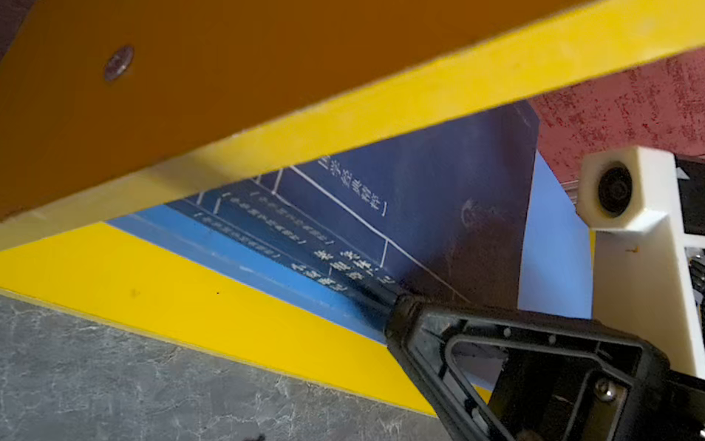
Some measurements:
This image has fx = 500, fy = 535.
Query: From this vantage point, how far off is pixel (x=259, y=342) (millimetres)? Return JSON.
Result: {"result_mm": 329}
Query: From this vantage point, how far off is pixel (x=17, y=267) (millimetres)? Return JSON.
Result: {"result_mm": 228}
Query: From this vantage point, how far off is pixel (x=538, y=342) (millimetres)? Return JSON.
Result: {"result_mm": 167}
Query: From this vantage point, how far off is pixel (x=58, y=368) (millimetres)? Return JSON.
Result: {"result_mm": 247}
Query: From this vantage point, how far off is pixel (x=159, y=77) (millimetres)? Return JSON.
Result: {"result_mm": 118}
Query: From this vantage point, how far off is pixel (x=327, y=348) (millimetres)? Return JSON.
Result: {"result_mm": 378}
